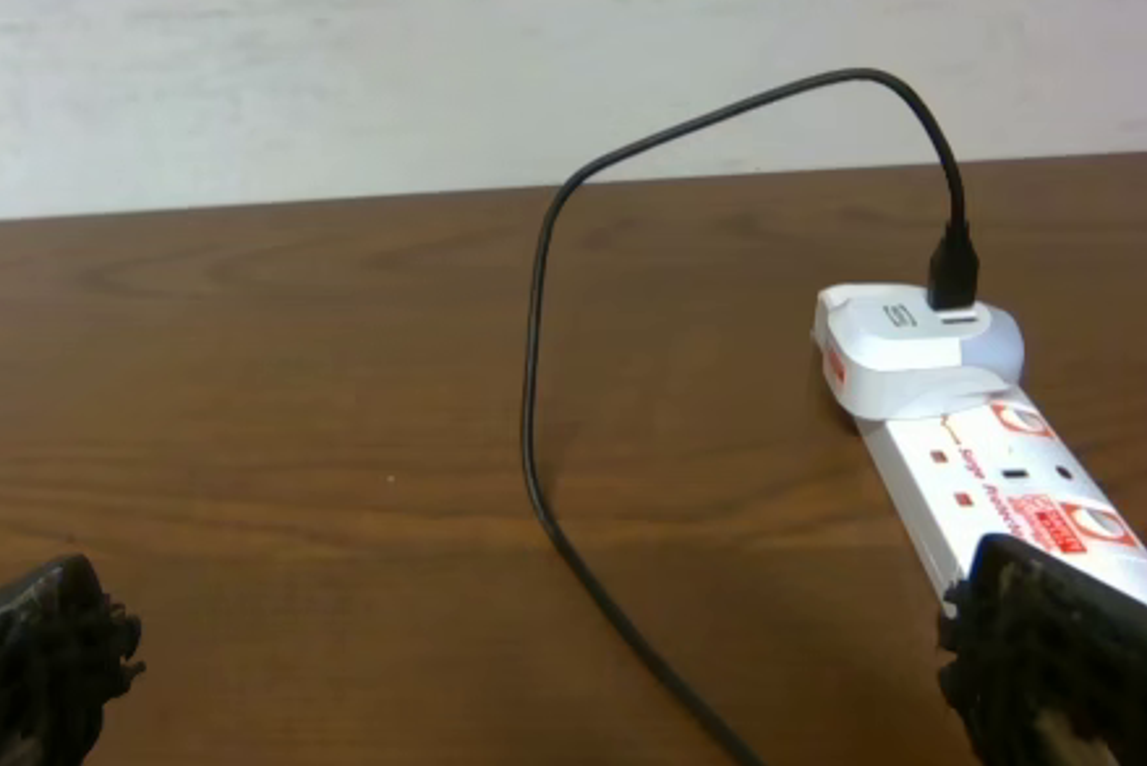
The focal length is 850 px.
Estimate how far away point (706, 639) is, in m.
0.278
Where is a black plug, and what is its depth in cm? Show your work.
Position in the image: (954, 265)
Opposite edges: (953, 223), (953, 307)
Size in the image = 307 - 223 = 84 px
Real size ≈ 3.2 cm
Depth = focal length × real size / size in the image = 850 × 3.2 / 84 = 32.4 cm
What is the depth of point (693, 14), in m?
0.543
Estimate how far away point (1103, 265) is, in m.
0.452
